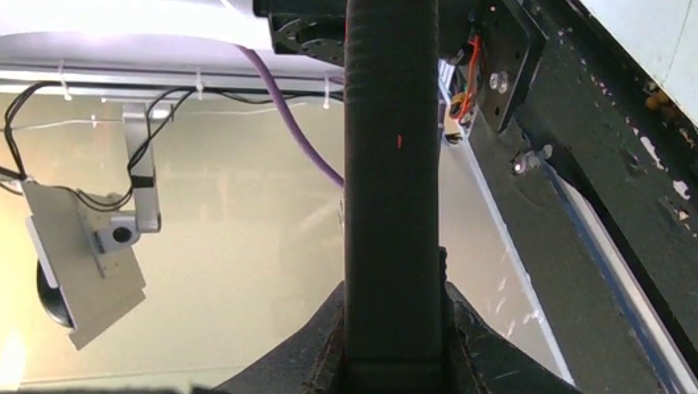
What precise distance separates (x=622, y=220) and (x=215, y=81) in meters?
0.59

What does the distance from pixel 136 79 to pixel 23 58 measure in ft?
0.43

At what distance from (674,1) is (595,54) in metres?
0.06

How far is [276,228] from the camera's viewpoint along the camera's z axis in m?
0.98

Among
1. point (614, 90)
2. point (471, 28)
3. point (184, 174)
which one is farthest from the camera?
point (184, 174)

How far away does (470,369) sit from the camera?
3.39 inches

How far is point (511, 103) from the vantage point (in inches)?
13.60

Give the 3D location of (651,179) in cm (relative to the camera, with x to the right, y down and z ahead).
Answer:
(12.8, -0.7, 23.0)

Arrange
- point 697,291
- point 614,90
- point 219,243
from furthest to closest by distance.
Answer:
1. point 219,243
2. point 614,90
3. point 697,291

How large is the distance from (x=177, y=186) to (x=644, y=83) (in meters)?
0.78

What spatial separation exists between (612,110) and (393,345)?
20.9 cm

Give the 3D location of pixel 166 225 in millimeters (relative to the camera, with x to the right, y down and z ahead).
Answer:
(-295, 49, 956)

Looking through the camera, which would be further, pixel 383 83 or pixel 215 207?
pixel 215 207

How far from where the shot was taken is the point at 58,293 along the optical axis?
641 millimetres

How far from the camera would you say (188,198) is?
0.93 m

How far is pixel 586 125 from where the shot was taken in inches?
10.98

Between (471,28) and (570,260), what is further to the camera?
(471,28)

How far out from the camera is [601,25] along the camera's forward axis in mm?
274

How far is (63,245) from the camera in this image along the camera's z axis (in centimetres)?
69.7

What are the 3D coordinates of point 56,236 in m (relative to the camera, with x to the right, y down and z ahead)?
(-0.337, 0.047, 0.684)

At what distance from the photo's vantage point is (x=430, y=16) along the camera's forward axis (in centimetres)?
10.7

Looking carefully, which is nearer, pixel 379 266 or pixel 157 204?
pixel 379 266
